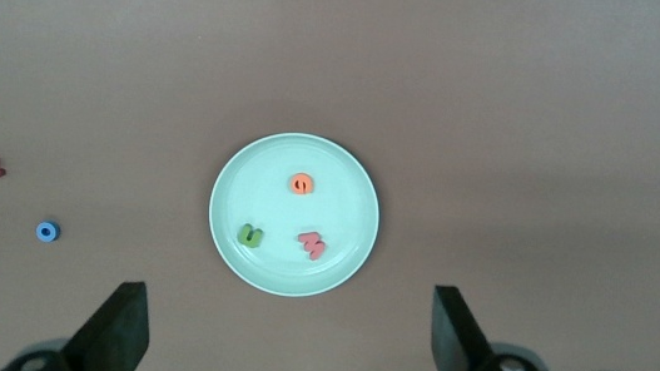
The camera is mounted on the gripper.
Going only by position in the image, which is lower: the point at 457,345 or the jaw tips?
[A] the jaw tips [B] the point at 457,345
[B]
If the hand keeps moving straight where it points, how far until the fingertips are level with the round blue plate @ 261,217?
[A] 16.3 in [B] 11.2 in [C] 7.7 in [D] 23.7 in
[A]
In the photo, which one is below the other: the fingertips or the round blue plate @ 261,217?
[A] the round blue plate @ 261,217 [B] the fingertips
[B]
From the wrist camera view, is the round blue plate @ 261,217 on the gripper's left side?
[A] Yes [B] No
[A]
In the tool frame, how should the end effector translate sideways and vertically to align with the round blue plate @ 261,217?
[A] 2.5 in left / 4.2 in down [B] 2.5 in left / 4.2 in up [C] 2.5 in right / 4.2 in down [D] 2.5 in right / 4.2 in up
[A]
